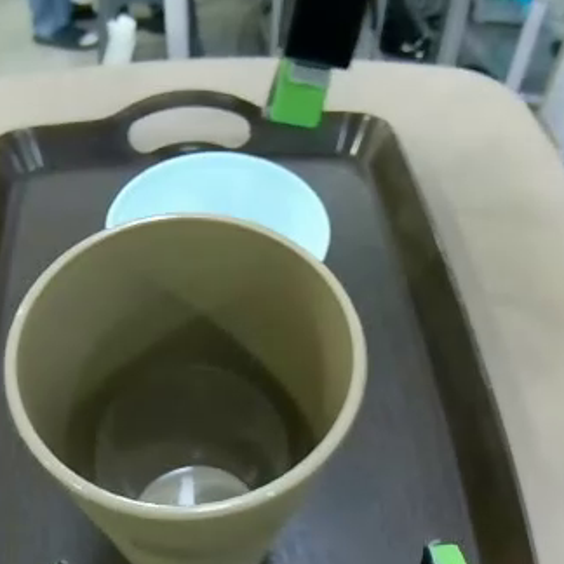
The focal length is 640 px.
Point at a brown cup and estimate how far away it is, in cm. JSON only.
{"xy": [187, 364], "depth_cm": 22.6}
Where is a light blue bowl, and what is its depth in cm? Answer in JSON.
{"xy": [228, 183], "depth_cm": 33.6}
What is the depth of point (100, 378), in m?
0.204
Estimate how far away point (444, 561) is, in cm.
11.7
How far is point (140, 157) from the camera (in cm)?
43.3
